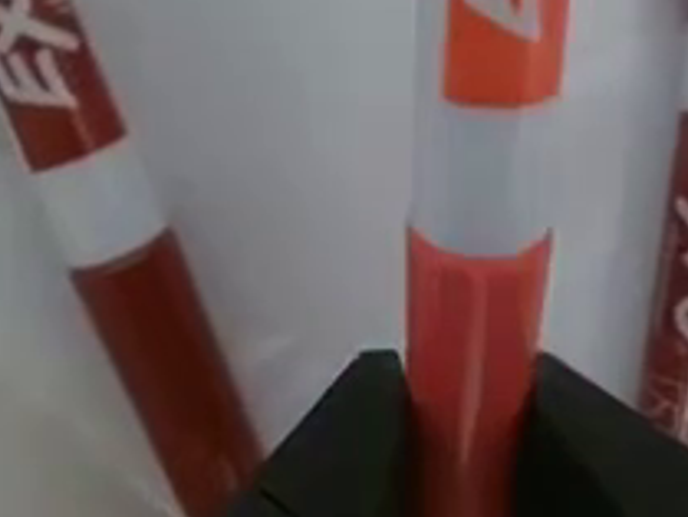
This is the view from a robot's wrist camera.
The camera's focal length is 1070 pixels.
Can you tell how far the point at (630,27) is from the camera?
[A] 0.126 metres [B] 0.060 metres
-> [A] 0.126 metres
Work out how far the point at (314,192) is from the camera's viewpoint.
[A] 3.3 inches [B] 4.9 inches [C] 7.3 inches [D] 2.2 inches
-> [B] 4.9 inches
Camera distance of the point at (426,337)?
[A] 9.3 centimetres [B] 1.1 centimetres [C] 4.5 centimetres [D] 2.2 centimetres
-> [A] 9.3 centimetres
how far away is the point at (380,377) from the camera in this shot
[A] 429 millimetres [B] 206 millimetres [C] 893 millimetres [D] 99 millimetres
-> [D] 99 millimetres
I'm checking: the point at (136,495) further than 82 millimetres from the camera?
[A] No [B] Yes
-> [B] Yes
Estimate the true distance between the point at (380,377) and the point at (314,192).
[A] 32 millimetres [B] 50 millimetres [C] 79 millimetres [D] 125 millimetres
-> [A] 32 millimetres
